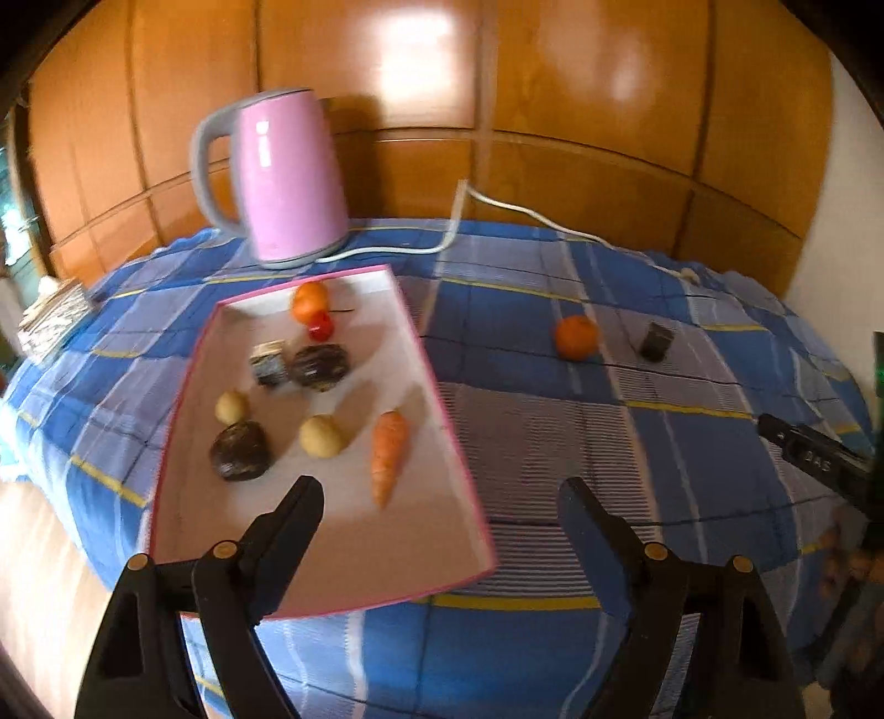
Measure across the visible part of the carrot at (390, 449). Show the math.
Real size ≈ 5.1 cm
Opposite edges: (389, 499), (391, 411)
Size in pixels = √((391 - 389)² + (499 - 411)²) = 88 px
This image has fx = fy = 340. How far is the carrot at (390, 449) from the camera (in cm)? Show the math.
Distance from the camera = focal length · real size / size in pixels = 340 · 5.1 / 88 = 19.7 cm
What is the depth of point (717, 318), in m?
0.333
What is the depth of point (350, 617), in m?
0.138
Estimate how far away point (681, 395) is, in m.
0.250
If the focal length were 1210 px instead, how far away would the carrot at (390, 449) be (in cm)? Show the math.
Distance from the camera = focal length · real size / size in pixels = 1210 · 5.1 / 88 = 70.1 cm
